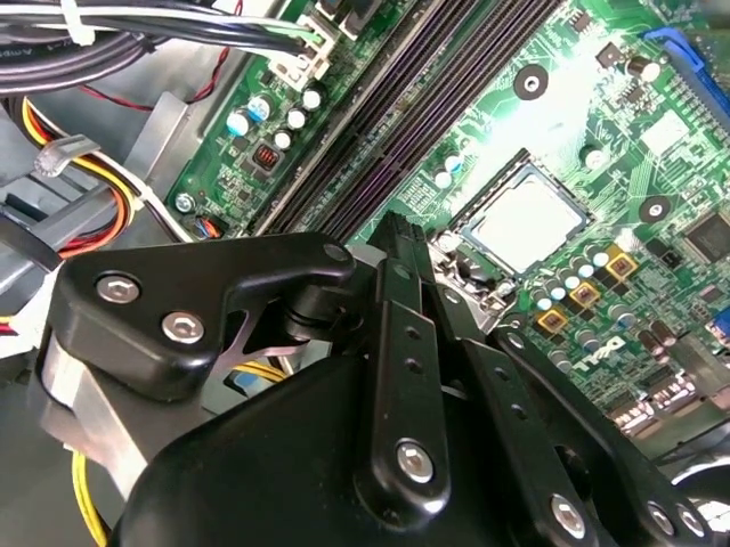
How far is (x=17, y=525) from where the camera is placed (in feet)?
0.56

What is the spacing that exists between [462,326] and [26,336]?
11.2 cm

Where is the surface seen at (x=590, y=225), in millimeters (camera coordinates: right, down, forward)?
(91, -19, 181)

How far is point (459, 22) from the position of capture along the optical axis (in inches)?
5.75

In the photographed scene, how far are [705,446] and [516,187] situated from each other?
126 mm

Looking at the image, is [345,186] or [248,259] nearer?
[248,259]

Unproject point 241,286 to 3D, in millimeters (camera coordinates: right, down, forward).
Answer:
(-24, 3, 88)

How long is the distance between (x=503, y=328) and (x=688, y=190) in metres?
0.12

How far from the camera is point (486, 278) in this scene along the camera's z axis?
0.651ft

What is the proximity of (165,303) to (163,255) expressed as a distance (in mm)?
13

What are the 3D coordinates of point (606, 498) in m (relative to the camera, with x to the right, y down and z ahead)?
(0.047, 0.044, 0.087)

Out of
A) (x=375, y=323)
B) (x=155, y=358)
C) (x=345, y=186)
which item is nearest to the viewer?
(x=155, y=358)

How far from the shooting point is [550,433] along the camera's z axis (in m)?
0.10

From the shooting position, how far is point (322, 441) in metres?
0.07

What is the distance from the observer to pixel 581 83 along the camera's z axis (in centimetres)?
15.8

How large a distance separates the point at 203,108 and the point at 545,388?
0.507 ft

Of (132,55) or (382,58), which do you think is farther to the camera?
(382,58)

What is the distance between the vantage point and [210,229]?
176 mm

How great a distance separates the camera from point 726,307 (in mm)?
204

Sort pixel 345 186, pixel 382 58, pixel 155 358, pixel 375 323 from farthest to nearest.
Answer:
pixel 345 186
pixel 382 58
pixel 375 323
pixel 155 358

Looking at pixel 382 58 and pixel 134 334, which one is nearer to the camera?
pixel 134 334

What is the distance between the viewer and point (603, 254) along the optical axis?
183 millimetres

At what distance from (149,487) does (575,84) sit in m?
0.17
